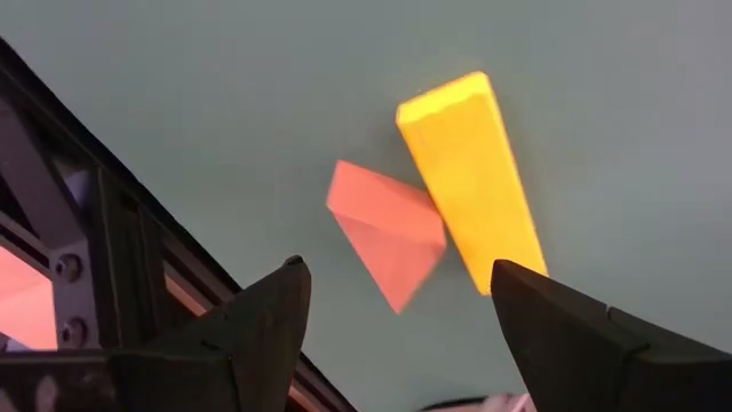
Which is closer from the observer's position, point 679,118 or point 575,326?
point 575,326

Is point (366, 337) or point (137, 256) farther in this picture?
point (366, 337)

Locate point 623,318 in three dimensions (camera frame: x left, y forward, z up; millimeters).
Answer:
(-48, 69, -21)

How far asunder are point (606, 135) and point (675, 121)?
0.022 meters

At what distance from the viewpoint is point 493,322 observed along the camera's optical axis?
0.207 metres

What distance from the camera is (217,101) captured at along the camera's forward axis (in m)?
0.130

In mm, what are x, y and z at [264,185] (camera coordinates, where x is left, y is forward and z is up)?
(43, 153, 10)

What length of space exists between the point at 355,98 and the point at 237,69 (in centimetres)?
4.0

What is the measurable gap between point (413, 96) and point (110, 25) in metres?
0.099

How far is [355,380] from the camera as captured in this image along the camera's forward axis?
261mm

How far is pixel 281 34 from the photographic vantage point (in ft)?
0.376

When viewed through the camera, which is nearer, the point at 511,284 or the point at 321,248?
the point at 511,284

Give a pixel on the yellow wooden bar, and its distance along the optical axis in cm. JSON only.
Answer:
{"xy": [471, 181], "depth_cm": 12.6}

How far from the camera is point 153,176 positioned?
0.502 ft

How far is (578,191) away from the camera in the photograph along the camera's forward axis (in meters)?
0.146

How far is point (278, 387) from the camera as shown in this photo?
81mm

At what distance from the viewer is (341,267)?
0.602 ft

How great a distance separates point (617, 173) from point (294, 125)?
4.82 inches
